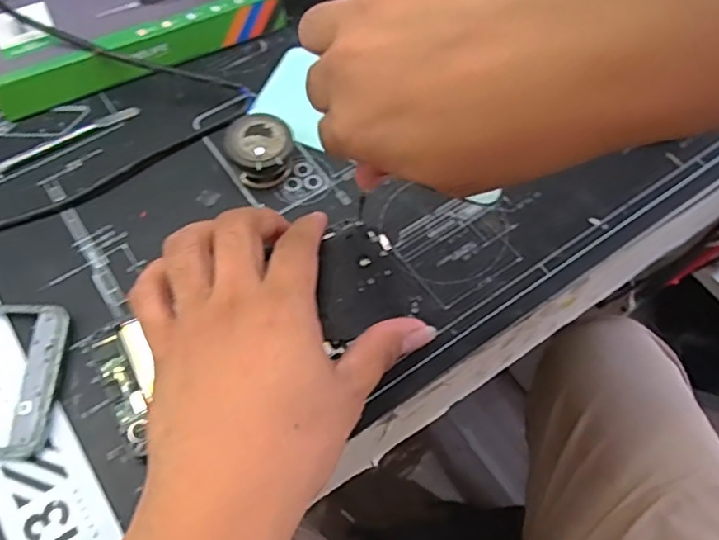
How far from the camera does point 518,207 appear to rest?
14.18 inches

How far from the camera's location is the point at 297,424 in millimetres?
236

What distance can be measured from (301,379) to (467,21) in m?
0.144

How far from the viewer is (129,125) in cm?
37.4

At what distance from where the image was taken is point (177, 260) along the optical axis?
268 millimetres

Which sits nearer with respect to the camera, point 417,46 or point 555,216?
point 417,46

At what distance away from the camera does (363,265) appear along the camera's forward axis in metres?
0.329

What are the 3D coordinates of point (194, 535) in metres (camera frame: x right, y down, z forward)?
(-0.058, 0.093, 0.211)

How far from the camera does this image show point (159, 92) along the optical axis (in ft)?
1.269

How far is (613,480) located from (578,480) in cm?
2.9

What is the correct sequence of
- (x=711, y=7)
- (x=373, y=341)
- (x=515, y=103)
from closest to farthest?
1. (x=711, y=7)
2. (x=515, y=103)
3. (x=373, y=341)

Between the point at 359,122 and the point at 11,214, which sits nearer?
the point at 359,122

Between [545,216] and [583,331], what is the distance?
0.291 meters

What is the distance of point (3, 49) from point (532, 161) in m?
0.322

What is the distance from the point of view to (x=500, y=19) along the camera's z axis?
18.4cm

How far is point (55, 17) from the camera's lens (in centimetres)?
37.1

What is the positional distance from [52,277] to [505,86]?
0.258m

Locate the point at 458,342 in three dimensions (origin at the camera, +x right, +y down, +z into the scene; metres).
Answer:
(0.051, 0.037, 0.321)

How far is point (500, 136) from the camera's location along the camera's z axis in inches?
7.80

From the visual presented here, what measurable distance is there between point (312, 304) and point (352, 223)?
0.086 m

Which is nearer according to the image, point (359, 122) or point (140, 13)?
point (359, 122)

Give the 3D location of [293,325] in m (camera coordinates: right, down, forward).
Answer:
(-0.028, 0.023, 0.253)

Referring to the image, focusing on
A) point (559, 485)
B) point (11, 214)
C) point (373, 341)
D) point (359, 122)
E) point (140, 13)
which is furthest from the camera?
point (559, 485)
